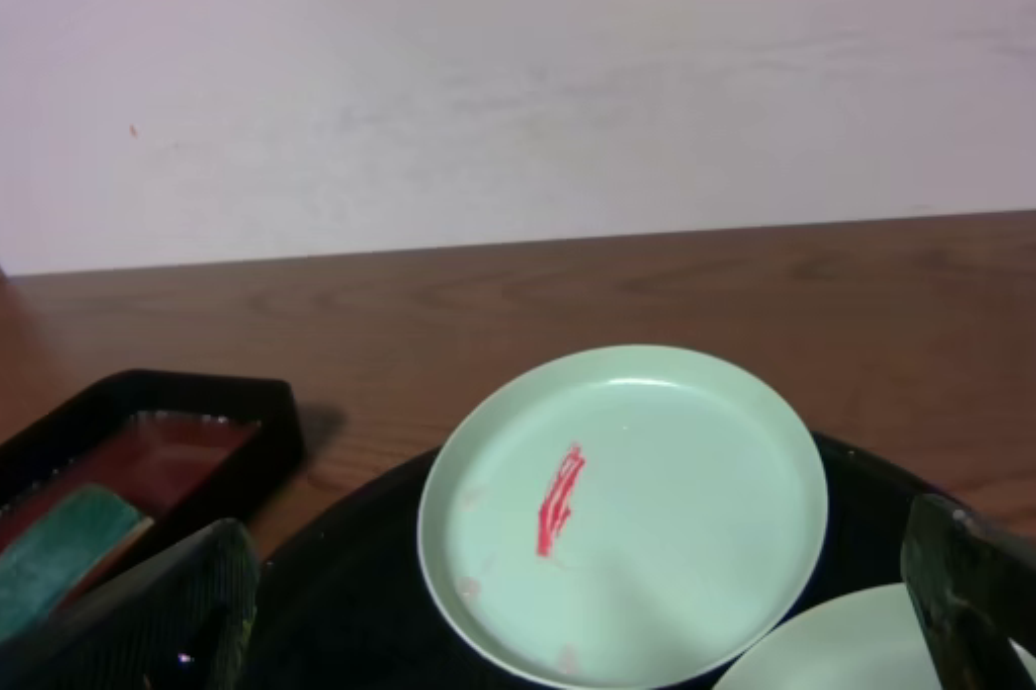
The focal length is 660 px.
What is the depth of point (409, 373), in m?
0.48
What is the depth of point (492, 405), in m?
0.35
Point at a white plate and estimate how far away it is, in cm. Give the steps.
Location: (614, 581)
Edge pixels: (419, 516), (824, 516)
Size in the image = 824 - 419 = 405 px
Physical size ≈ 17.9 cm
Depth = focal length · physical size / size in the image = 660 · 17.9 / 405 = 29.2 cm
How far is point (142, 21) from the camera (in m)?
0.63
